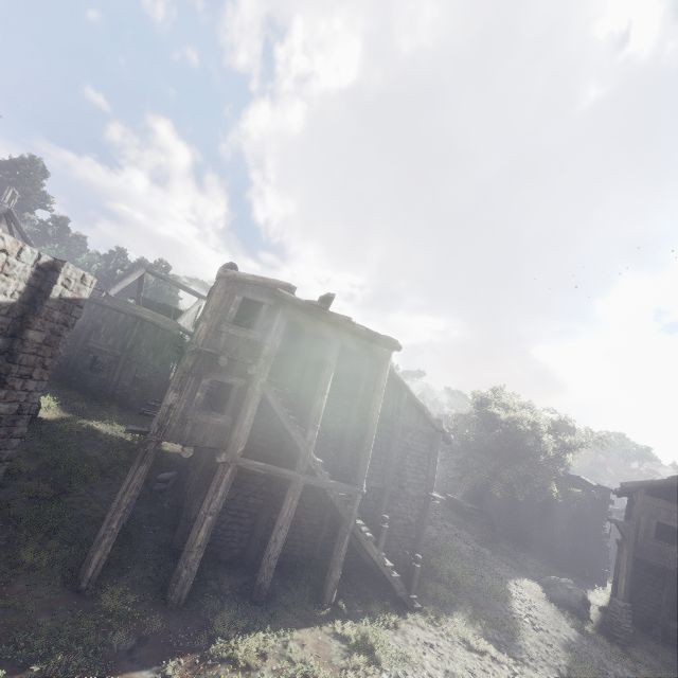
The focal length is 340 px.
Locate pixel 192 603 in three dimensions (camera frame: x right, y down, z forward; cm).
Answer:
(-416, 749, 960)

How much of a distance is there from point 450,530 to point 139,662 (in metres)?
21.1

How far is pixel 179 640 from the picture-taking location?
27.4ft

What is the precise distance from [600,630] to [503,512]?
9.50 m

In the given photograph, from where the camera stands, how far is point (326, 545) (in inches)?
535

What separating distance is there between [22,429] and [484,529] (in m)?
30.8

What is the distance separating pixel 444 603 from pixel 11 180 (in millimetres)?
67424

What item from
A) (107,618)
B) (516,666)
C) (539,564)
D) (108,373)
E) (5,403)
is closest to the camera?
(107,618)

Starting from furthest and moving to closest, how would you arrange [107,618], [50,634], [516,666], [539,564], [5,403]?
[539,564] > [516,666] > [5,403] > [107,618] > [50,634]

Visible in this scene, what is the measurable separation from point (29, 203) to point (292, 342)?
177ft

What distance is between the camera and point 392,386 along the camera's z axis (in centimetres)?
1573

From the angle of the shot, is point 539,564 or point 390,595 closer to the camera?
point 390,595

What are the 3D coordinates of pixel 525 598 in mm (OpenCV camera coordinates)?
(8851, 12261, 16047)

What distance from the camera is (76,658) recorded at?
7.00 meters

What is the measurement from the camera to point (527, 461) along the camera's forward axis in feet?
78.3

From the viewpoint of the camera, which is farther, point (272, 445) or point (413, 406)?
point (413, 406)

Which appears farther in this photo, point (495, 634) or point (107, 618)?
point (495, 634)

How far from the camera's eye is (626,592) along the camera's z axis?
52.2ft

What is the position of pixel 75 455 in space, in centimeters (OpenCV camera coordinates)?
(-1127, 496, 1451)

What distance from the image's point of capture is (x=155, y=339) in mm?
22047

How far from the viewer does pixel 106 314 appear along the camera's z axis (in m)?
21.3

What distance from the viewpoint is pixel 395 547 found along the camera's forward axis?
15.0 metres

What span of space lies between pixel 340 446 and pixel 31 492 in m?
10.8
